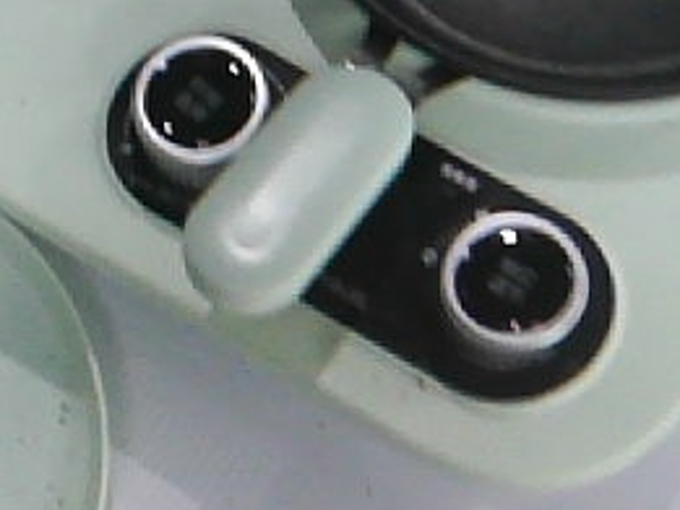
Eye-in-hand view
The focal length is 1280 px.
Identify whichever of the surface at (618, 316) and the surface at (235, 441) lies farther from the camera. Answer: surface at (235, 441)
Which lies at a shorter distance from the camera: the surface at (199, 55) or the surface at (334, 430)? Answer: surface at (199, 55)
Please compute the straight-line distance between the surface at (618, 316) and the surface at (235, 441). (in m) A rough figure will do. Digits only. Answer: 0.11
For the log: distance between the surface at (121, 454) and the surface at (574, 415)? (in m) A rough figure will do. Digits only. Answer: 0.13
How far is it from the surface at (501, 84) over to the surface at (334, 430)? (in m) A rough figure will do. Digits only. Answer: 0.11
